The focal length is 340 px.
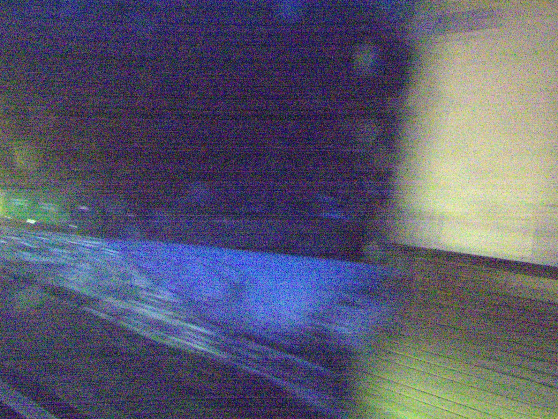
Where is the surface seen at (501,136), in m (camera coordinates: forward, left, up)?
(3.28, -2.02, 0.63)

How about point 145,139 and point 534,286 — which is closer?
point 534,286

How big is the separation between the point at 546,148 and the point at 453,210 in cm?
86

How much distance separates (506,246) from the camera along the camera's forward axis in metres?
3.20

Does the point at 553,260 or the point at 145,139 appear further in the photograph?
the point at 145,139

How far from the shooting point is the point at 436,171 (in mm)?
3490

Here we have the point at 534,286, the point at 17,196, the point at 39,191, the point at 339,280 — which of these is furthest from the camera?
the point at 39,191

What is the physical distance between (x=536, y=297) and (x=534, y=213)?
4.71ft

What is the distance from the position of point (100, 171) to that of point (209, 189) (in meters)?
4.38

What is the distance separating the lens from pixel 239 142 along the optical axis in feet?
57.1

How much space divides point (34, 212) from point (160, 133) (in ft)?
23.8

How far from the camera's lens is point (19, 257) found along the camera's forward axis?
7.12m

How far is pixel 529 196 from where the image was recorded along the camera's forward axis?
316cm

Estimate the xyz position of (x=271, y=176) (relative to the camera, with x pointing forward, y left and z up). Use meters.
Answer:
(15.85, 0.38, 1.43)

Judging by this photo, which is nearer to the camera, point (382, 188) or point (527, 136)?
point (527, 136)

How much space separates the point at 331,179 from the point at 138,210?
819 cm

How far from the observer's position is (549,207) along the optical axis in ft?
10.2

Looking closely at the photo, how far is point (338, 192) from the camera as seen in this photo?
1529 cm

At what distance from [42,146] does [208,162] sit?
725 cm

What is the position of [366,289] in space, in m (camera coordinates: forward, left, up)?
(7.84, -1.95, -1.73)

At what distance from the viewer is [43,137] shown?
16.6 meters

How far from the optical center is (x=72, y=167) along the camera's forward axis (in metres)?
14.3

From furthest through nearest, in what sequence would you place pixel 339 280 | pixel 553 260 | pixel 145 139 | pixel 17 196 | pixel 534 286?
pixel 145 139, pixel 17 196, pixel 339 280, pixel 553 260, pixel 534 286
